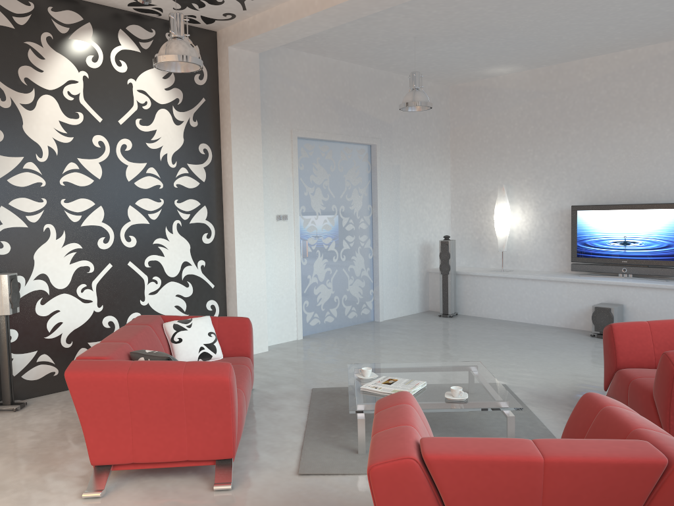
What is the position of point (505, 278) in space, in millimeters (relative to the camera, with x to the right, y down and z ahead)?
(2338, 351, 8083)

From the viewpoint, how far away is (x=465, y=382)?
13.9 ft

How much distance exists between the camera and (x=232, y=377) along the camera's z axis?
3364mm

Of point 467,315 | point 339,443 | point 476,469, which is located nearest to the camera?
point 476,469

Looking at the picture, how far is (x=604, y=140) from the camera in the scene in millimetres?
7604

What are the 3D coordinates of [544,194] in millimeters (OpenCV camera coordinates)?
(2928, -821, 8229)

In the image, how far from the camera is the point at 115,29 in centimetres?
547

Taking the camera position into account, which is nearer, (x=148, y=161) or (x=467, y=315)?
(x=148, y=161)

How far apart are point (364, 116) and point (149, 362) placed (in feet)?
17.5

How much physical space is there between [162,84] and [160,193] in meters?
1.08

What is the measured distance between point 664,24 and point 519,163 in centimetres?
261

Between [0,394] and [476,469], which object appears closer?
[476,469]

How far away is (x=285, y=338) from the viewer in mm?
7038

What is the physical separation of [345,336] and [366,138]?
2.67m

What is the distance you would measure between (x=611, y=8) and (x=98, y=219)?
5.38m

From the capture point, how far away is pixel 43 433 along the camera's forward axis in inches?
166

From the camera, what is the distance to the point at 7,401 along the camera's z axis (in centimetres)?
476

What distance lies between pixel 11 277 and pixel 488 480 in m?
4.20

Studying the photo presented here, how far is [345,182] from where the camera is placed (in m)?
7.81

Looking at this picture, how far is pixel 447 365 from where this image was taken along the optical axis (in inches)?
185

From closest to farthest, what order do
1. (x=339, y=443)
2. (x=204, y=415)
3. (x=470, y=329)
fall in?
(x=204, y=415), (x=339, y=443), (x=470, y=329)

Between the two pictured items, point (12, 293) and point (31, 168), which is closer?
point (12, 293)

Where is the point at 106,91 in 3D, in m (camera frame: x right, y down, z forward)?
(-2.14, -1.50, 5.43)
